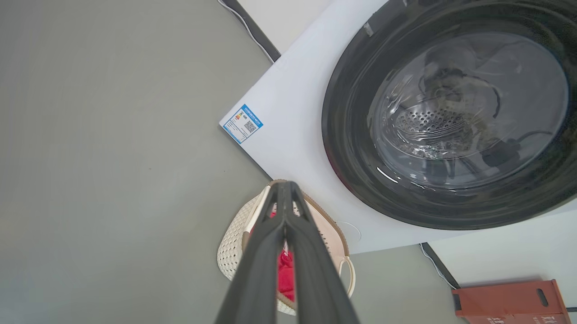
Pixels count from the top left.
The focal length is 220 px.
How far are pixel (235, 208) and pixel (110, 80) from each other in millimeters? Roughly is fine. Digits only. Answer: 426
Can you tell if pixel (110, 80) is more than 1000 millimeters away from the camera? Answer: nope
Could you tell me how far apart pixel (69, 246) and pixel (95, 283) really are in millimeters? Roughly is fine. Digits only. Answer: 78
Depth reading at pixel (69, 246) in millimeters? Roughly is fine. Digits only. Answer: 354
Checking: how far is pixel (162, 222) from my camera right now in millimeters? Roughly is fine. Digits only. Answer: 471
